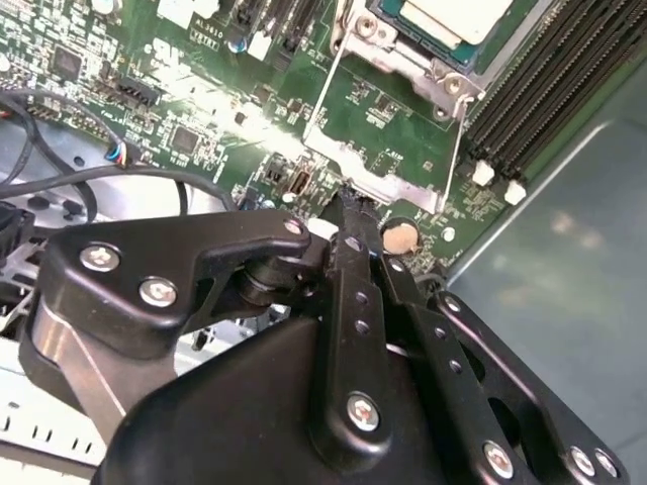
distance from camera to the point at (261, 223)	107 millimeters.
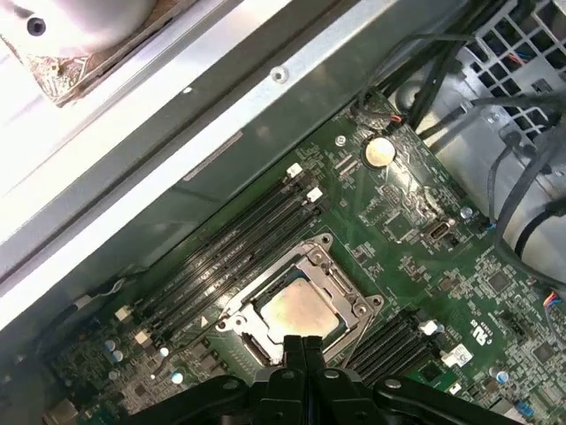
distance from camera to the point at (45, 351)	220 millimeters.
